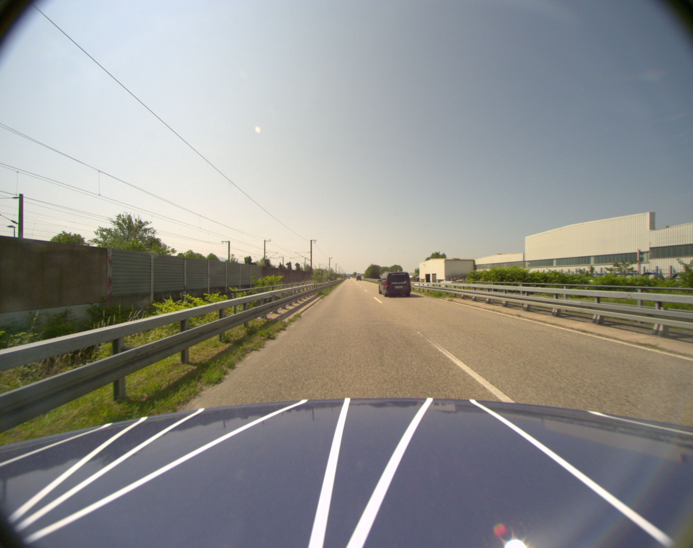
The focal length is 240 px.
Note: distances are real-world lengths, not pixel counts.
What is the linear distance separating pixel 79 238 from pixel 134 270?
62505 millimetres

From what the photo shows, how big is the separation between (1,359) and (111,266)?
16.6 feet

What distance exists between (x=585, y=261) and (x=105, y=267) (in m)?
57.8

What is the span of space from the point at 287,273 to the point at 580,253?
160 ft

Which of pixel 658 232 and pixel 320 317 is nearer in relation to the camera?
pixel 320 317

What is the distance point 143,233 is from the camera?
74.7 metres

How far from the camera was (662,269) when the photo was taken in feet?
101

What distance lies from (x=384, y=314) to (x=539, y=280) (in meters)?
11.8

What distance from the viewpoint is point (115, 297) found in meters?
10.4

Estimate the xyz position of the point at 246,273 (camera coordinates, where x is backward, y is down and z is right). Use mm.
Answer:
(-23648, -299, -9872)

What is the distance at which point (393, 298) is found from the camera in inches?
610

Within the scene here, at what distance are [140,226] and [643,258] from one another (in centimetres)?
11326

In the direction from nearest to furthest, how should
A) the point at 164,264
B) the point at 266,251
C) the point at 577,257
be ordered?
the point at 164,264 → the point at 577,257 → the point at 266,251

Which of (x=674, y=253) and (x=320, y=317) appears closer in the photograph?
(x=320, y=317)

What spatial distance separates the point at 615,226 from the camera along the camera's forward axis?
117 feet

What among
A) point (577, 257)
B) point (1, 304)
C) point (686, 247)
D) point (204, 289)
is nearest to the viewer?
point (1, 304)

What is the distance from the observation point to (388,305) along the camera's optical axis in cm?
1520

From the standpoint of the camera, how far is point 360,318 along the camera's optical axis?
10.7 metres

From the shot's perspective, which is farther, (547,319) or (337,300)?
(337,300)

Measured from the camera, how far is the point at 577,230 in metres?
41.5

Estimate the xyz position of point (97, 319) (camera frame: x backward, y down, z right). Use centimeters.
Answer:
(-957, 168, -984)

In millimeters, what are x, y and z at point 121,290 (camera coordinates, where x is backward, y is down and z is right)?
(-10638, 598, -9906)

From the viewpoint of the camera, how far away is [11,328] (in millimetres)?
7105
